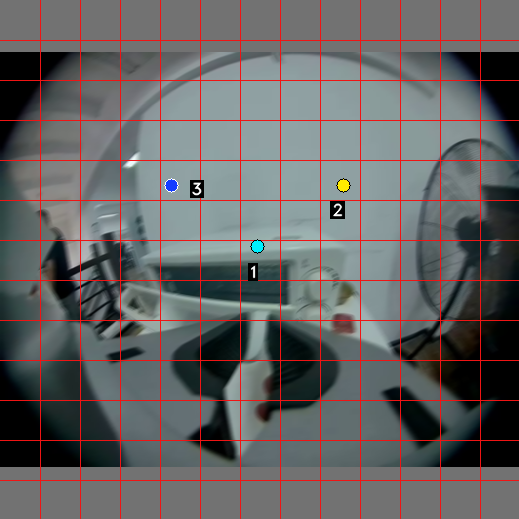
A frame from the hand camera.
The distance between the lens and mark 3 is 514 mm.
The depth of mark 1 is 181 mm.
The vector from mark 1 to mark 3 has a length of 686 mm.
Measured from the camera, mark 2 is 396 mm away.
